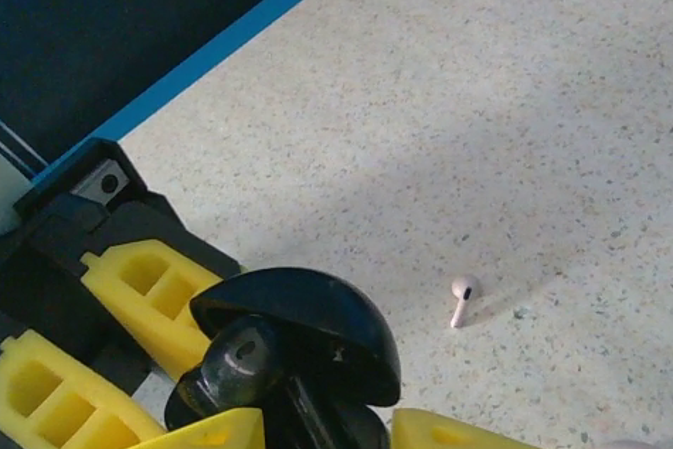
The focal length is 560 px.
Does the single pink earbud at x=461, y=298 appear on the right-hand side relative to the gripper? Yes or no?
Answer:
yes
how much further forward from the jaw tips to the single pink earbud at x=461, y=298
[centimetres]
Answer:
about 20.0 centimetres
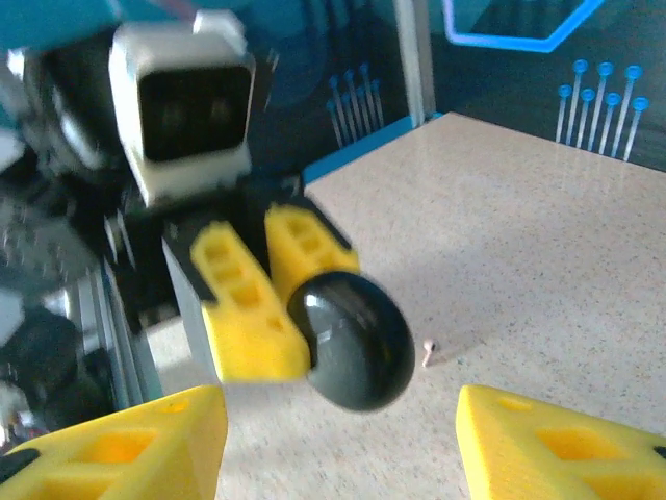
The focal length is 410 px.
Does the wireless bluetooth earbuds at x=429, y=353 appear on the right-hand side relative to the gripper? Yes or no?
Answer:
yes
how much further forward from the jaw tips to the wireless bluetooth earbuds at x=429, y=353
[centimetres]
Answer:
about 26.2 centimetres
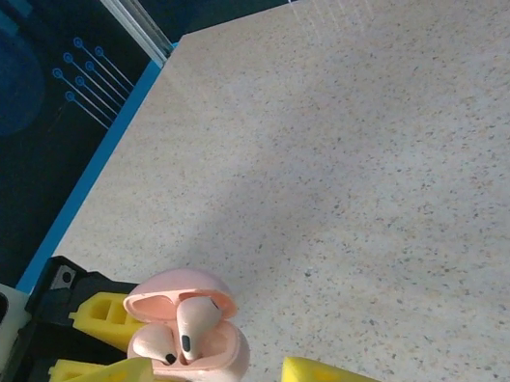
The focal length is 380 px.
how much further forward from the jaw tips to the case at x=210, y=362
[centimetres]
Answer:
about 3.6 centimetres
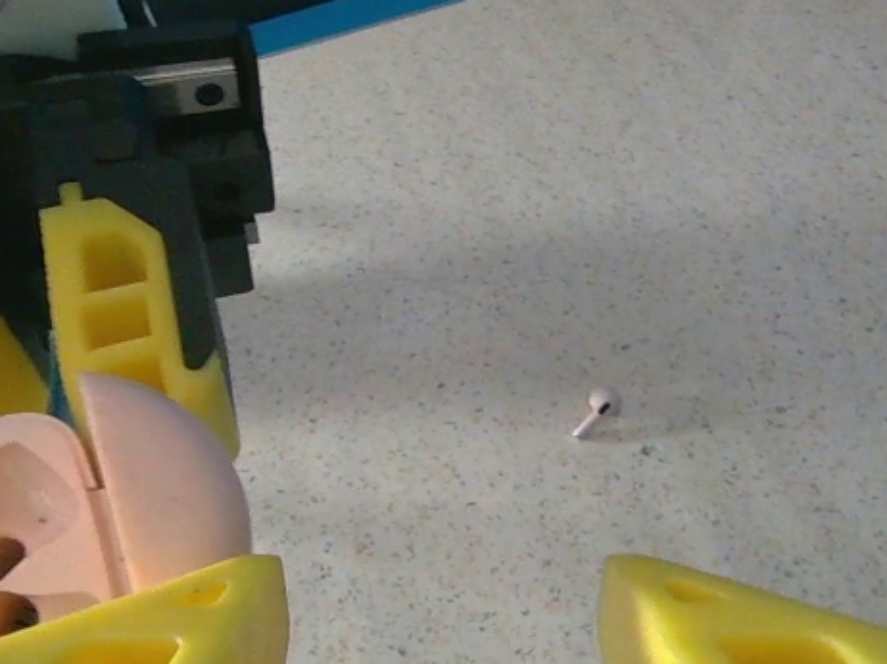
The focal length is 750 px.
how much further forward from the jaw tips to the tiny pale earbud at x=594, y=409
[centimetres]
Answer:
about 26.2 centimetres
